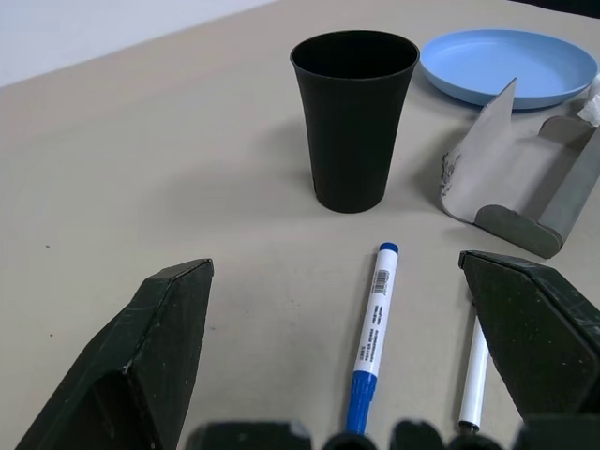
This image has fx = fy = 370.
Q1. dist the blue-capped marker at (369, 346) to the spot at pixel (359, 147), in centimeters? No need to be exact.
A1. Roughly 11 cm.

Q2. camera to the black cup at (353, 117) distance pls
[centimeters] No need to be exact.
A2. Roughly 20 cm.

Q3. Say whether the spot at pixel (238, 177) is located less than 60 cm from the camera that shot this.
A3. Yep.

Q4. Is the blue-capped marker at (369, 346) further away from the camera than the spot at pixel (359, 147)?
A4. Nope.

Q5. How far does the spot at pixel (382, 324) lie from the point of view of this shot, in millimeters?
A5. Roughly 187 mm.

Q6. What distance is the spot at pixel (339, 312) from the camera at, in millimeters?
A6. Roughly 212 mm.

